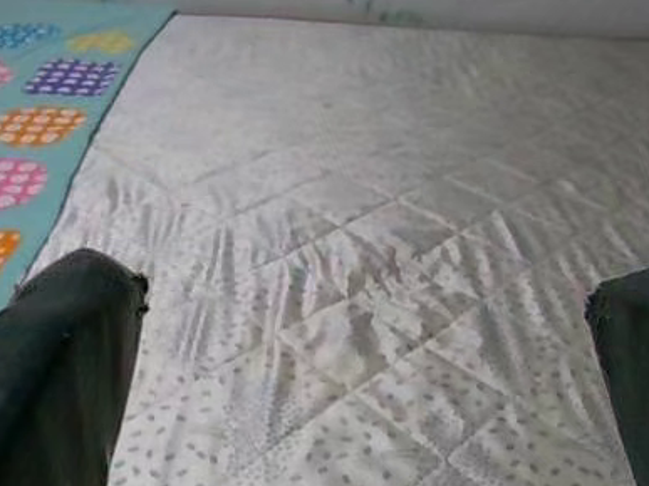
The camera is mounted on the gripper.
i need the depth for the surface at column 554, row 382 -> 0.604 m.
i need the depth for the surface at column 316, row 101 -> 1.090 m.
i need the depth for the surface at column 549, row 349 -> 0.639 m.
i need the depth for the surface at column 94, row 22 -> 1.303 m.
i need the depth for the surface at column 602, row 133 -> 1.061 m.
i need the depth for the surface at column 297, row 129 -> 0.997 m.
